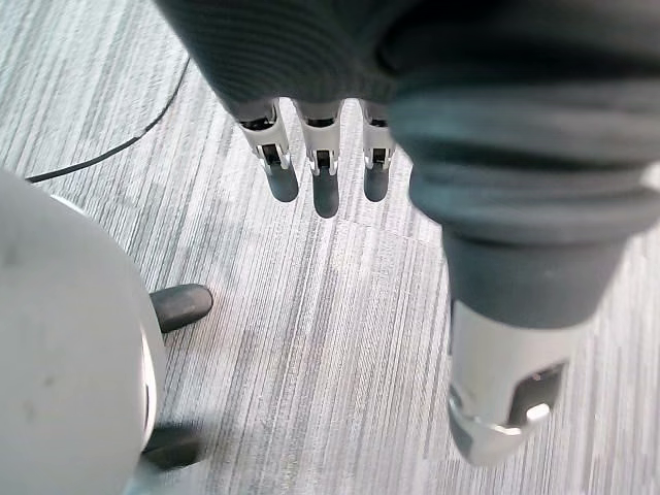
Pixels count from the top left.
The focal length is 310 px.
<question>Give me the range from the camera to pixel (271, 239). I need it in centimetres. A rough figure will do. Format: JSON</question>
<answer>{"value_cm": 57}</answer>
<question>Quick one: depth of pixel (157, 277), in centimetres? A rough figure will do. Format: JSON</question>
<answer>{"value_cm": 51}</answer>
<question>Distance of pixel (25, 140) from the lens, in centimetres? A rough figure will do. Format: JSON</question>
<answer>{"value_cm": 45}</answer>
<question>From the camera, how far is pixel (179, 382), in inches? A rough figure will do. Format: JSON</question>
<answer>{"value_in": 20}</answer>
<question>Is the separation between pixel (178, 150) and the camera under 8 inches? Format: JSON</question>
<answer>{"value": false}</answer>
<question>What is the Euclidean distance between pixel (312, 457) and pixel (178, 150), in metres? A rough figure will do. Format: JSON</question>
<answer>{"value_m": 0.60}</answer>
